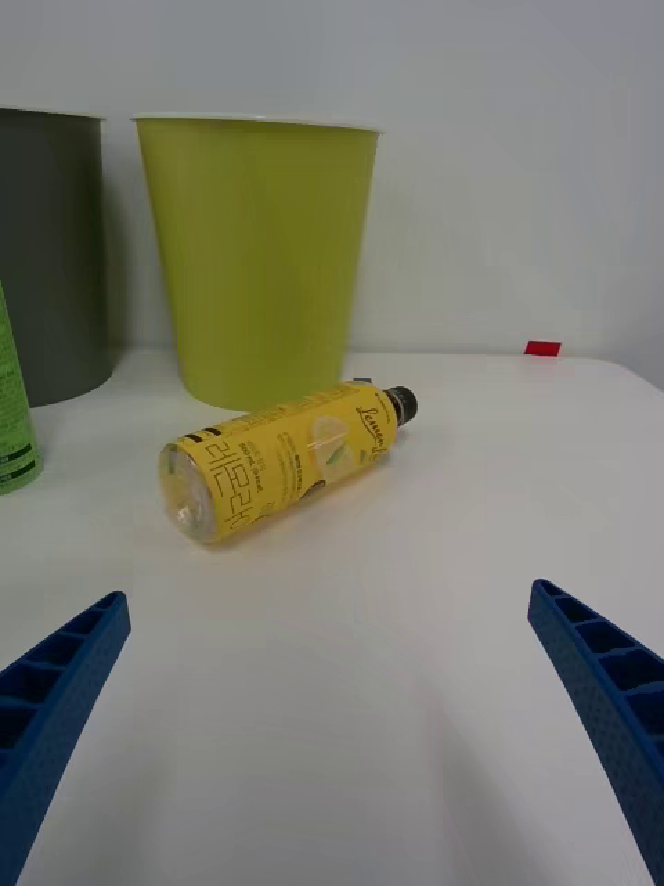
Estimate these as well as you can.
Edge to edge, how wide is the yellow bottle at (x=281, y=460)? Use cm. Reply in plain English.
A gripper closing on the yellow bottle at (x=281, y=460) needs an opening of about 5.9 centimetres.
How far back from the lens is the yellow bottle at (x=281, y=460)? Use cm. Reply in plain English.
Measured from the camera, the yellow bottle at (x=281, y=460) is 31.8 centimetres away.
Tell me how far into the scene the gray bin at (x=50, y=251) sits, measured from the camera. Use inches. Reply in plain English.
In camera coordinates, the gray bin at (x=50, y=251) has a depth of 16.8 inches.
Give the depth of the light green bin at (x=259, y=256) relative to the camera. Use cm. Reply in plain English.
In this image, the depth of the light green bin at (x=259, y=256) is roughly 41.4 centimetres.
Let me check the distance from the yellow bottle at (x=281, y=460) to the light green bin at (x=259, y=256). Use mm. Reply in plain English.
Measured point to point, the yellow bottle at (x=281, y=460) and the light green bin at (x=259, y=256) are 182 millimetres apart.
